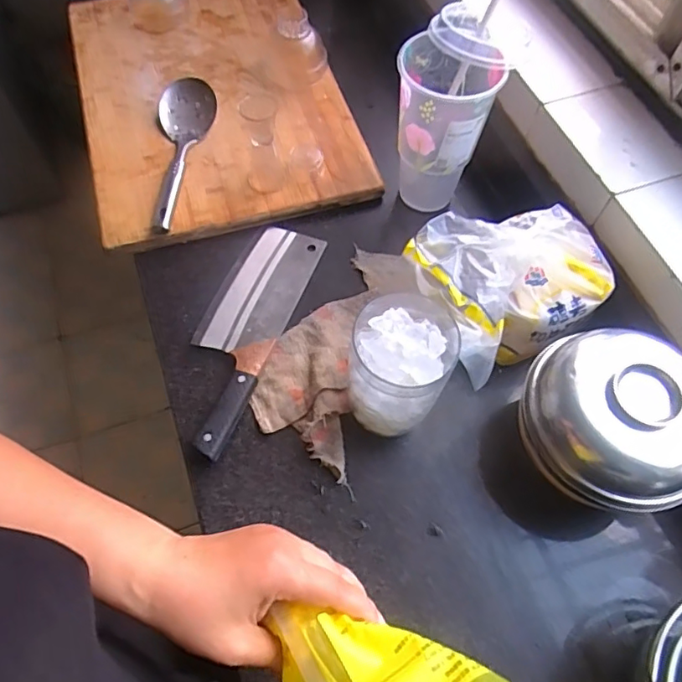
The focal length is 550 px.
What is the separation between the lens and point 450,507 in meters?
0.518

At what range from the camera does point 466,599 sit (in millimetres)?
475

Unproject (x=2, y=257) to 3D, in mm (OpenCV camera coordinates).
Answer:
(-971, -239, 1584)

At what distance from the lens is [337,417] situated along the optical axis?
54.3 centimetres

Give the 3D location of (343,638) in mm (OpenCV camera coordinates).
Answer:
(1, 167, 310)

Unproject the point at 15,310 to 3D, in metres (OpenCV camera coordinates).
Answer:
(-0.901, -0.085, 1.531)

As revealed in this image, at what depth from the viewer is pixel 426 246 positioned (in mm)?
507

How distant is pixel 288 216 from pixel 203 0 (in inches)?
17.23

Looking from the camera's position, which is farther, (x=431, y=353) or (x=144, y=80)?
(x=144, y=80)

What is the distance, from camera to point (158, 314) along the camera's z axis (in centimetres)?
60.5

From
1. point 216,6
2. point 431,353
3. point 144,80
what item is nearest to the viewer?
point 431,353

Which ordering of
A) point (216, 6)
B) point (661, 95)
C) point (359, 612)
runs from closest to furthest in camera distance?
1. point (359, 612)
2. point (661, 95)
3. point (216, 6)

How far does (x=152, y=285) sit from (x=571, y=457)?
467 millimetres

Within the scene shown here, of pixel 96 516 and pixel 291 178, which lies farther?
pixel 291 178

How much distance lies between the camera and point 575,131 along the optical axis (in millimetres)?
589

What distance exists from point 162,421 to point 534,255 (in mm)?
1029

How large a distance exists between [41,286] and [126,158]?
104.4 cm

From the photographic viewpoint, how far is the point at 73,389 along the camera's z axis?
1497mm

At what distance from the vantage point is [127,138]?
0.709m

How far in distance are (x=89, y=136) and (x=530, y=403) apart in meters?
0.632

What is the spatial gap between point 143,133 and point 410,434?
50.8 cm

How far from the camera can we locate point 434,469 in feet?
1.750

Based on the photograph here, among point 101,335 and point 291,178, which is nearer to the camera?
point 291,178
